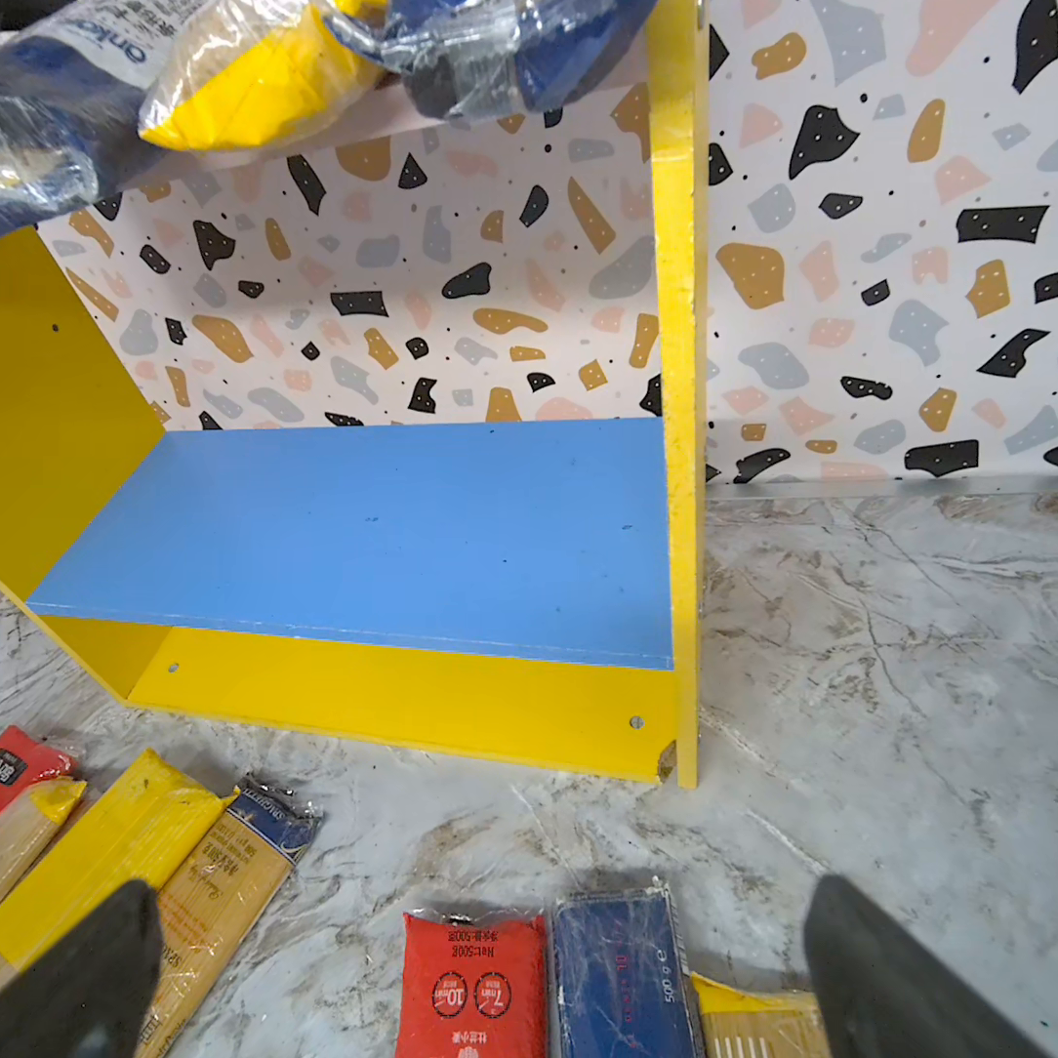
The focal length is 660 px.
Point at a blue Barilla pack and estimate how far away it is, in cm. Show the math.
Location: (626, 992)
Edge pixels: (560, 1018), (692, 1005)
Size in the image = sqrt((692 - 560)^2 + (1018 - 1005)^2) = 133 px
True size ≈ 6.8 cm
Depth = focal length * true size / size in the image = 660 * 6.8 / 133 = 33.7 cm
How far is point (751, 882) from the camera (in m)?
0.398
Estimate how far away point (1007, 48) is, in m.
0.395
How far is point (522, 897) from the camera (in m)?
0.423
